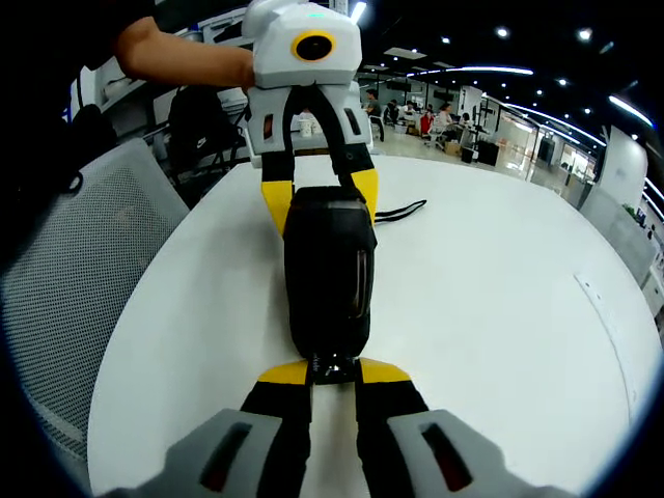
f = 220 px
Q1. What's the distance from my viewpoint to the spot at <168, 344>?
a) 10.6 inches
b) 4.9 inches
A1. b

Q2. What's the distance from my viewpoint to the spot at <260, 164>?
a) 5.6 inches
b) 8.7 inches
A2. a

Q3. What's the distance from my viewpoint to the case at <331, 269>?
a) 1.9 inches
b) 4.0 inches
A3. b

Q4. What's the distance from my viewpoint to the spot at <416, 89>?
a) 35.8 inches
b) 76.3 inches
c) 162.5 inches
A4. c

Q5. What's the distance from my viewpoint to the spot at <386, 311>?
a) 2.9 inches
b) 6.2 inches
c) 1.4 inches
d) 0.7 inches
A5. b

